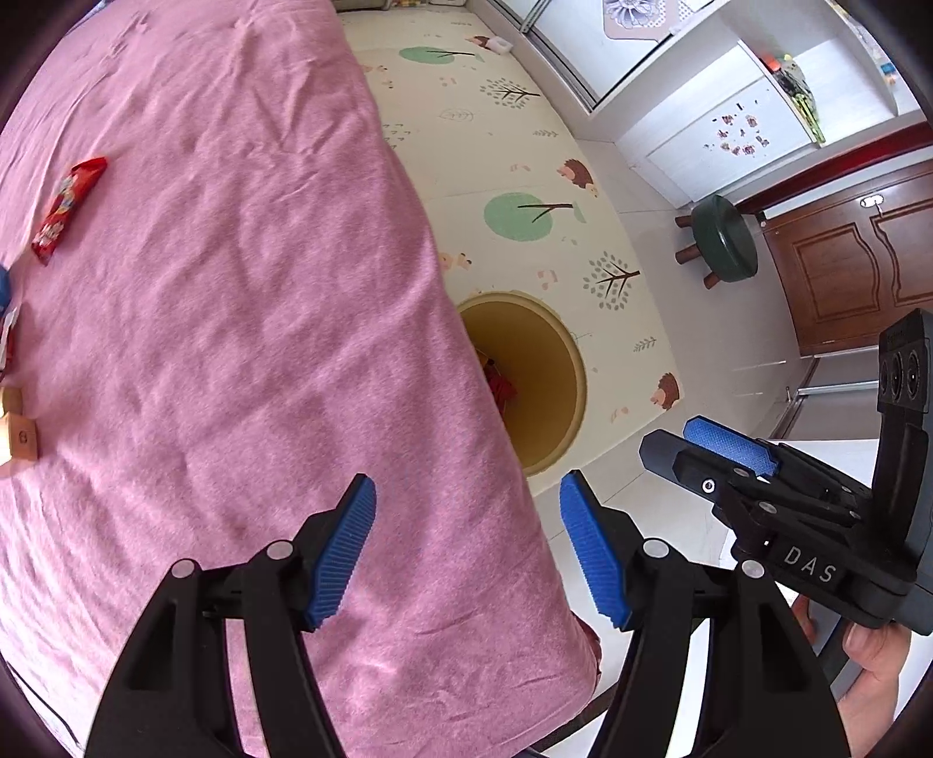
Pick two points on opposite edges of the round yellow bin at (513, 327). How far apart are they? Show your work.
True size ~ 27.0 cm
Edges: (503, 292), (566, 450)
Size in pixels = sqrt((566 - 503)**2 + (450 - 292)**2) = 170 px
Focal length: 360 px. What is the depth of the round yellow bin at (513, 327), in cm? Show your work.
Distance = focal length * true size / size in pixels = 360 * 27.0 / 170 = 57.2 cm
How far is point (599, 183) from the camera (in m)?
1.011
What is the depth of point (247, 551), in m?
0.179
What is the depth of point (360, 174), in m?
0.234
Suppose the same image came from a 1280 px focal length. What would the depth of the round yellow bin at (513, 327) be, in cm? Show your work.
Distance = focal length * true size / size in pixels = 1280 * 27.0 / 170 = 203.3 cm
